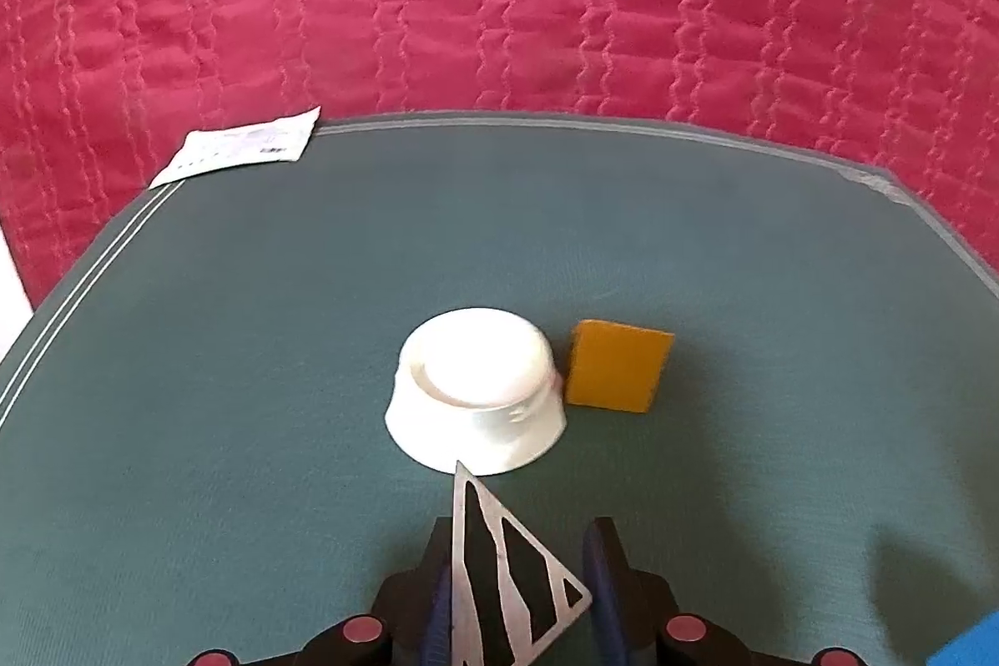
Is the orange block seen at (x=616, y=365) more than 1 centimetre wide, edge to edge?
Yep.
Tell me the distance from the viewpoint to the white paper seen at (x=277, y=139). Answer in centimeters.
36.6 centimetres.
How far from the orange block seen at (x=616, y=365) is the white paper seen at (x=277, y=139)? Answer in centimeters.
37.9 centimetres.
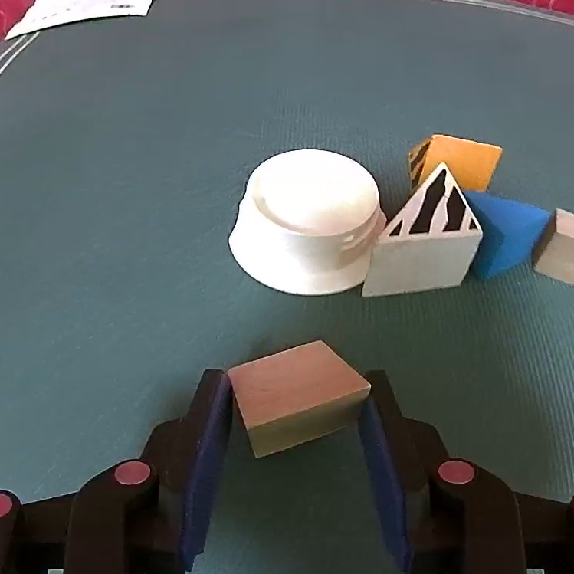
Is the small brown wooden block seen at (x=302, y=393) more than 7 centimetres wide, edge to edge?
Nope.
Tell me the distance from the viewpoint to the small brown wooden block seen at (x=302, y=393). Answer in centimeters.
11.0 centimetres.
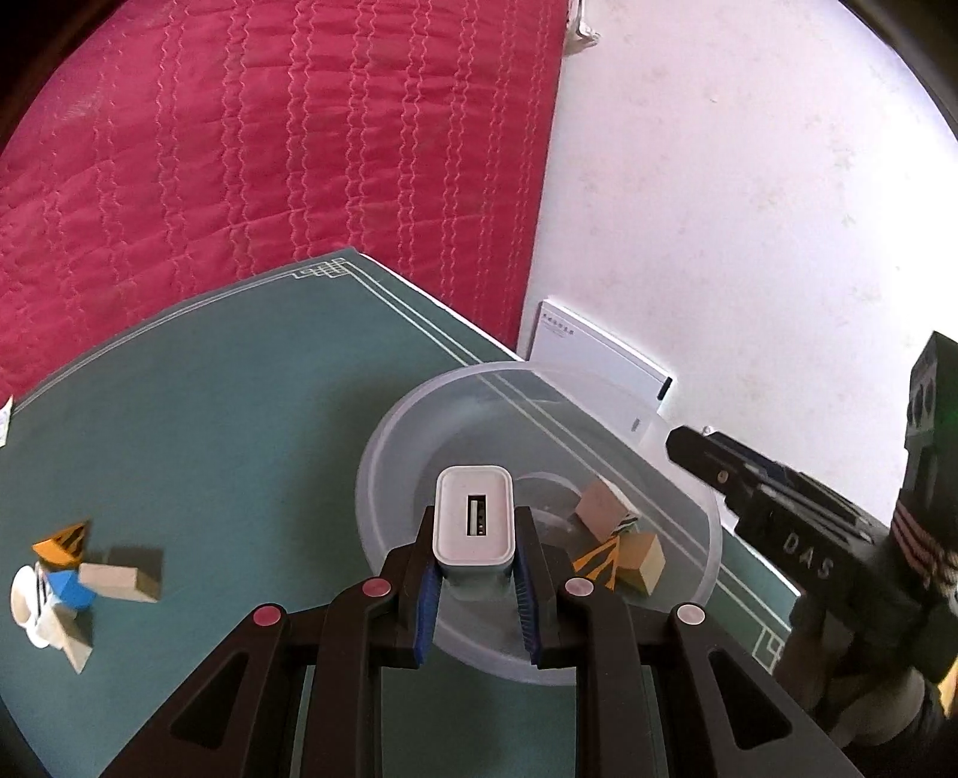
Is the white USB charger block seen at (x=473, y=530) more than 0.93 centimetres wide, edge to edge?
Yep.
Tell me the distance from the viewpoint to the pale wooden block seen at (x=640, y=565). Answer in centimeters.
18.8 centimetres.
